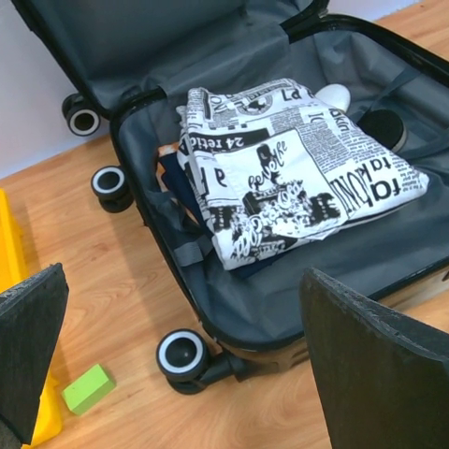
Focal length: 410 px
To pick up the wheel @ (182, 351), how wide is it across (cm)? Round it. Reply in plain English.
The breadth of the wheel @ (182, 351) is about 5 cm.

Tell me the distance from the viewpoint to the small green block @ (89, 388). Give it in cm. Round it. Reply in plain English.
The distance from the camera to the small green block @ (89, 388) is 43 cm.

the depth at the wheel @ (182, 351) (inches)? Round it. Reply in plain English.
The range from the camera to the wheel @ (182, 351) is 16 in.

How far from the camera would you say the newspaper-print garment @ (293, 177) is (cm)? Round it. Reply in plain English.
The newspaper-print garment @ (293, 177) appears at a camera distance of 46 cm.

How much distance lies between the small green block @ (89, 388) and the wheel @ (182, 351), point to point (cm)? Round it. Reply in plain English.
The straight-line distance between the small green block @ (89, 388) and the wheel @ (182, 351) is 11 cm.

